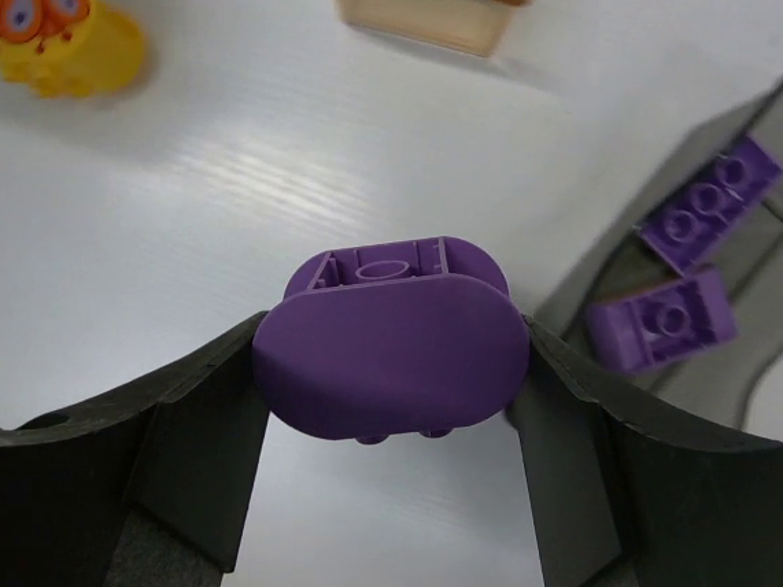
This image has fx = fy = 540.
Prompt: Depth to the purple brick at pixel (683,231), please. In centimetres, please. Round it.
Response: 23 centimetres, roughly.

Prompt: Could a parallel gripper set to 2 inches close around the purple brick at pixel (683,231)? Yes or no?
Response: yes

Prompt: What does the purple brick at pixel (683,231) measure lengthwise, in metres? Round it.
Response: Roughly 0.06 metres at its longest.

